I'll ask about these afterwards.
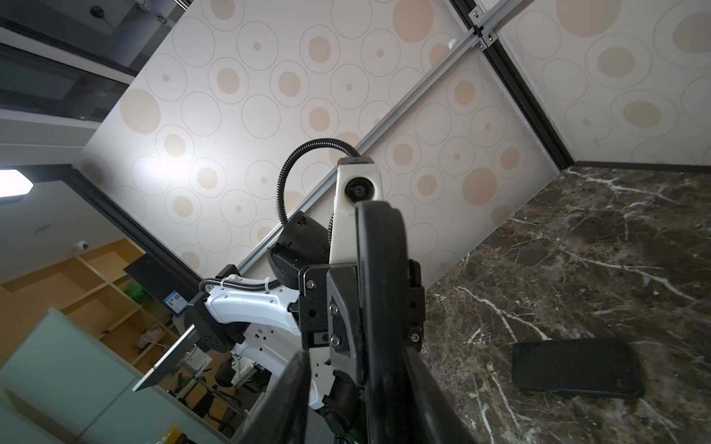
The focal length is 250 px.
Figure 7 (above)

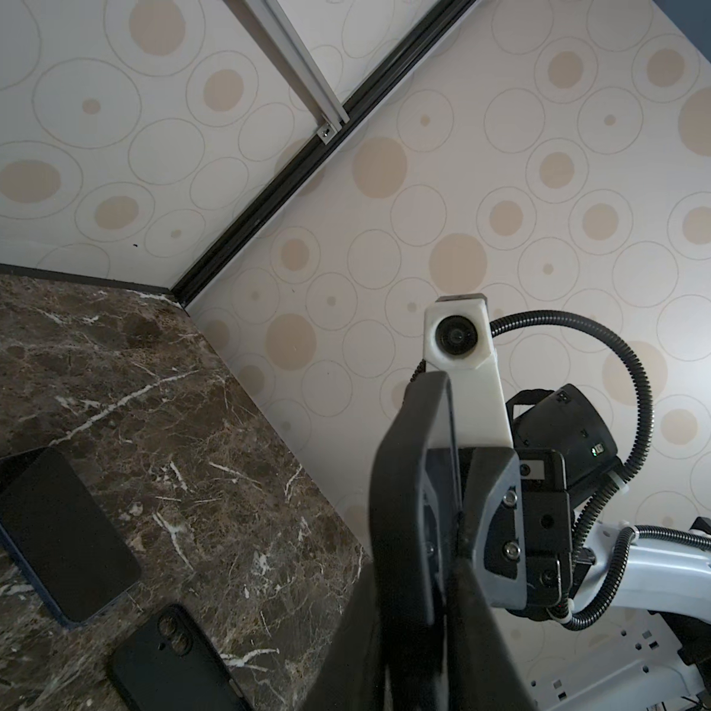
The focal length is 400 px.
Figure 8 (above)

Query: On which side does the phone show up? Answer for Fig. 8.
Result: left
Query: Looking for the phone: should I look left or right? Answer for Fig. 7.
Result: right
